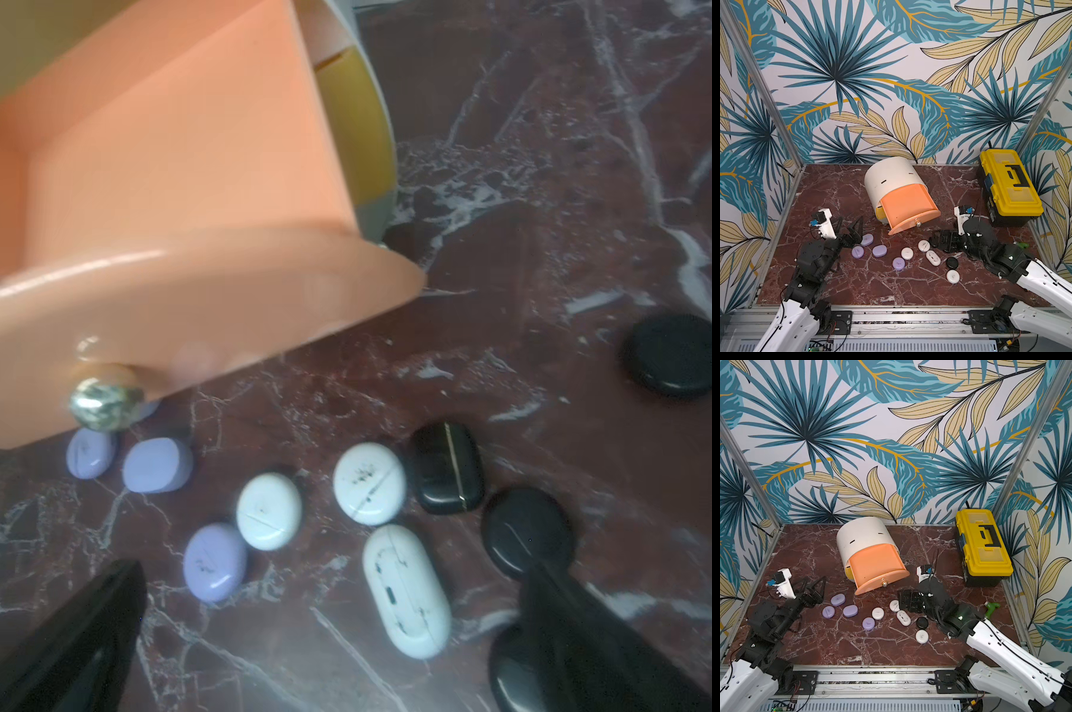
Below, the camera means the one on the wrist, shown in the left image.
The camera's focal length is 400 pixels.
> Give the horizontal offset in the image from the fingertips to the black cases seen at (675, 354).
Right by 19.7 cm.
